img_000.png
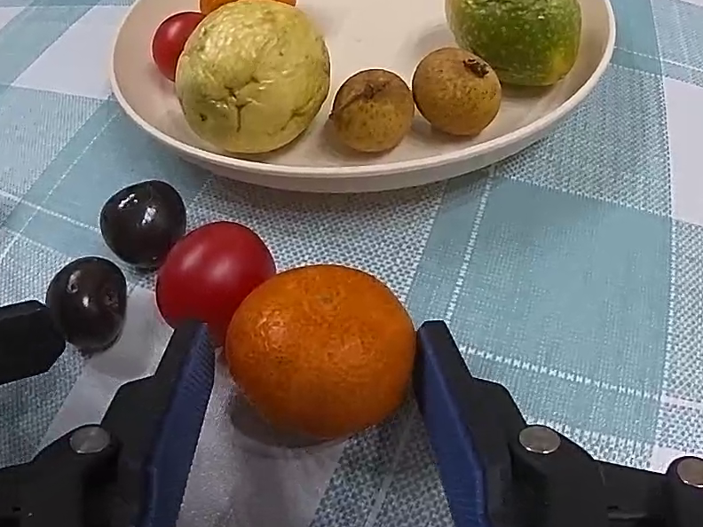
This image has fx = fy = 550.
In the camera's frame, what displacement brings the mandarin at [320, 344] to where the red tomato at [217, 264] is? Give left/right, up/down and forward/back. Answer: Left 2.5 centimeters / up 1.2 centimeters / forward 3.1 centimeters.
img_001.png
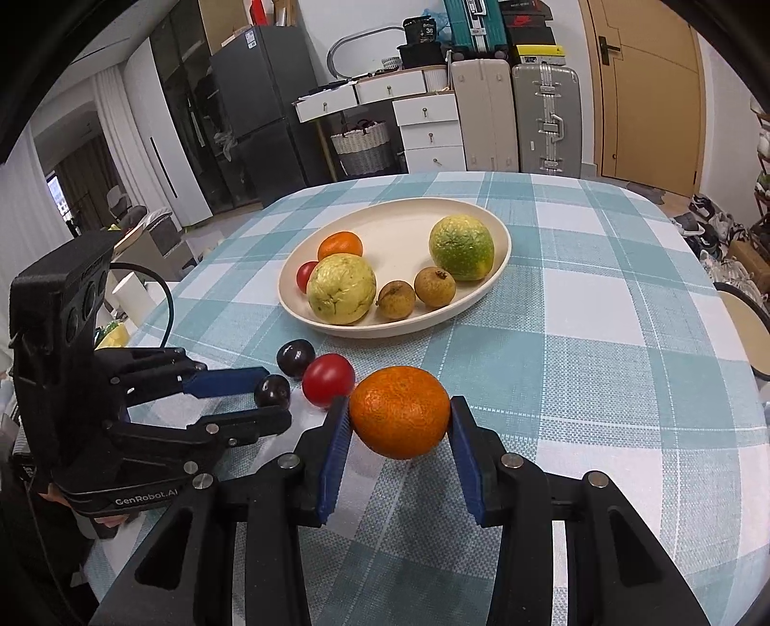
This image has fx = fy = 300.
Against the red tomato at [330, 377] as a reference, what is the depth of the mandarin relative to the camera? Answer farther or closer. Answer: Closer.
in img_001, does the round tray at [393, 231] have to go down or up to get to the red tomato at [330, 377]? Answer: Down.
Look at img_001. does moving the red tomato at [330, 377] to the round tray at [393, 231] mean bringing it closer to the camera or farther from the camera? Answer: Farther.
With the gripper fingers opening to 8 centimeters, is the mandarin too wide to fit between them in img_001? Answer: Nope.
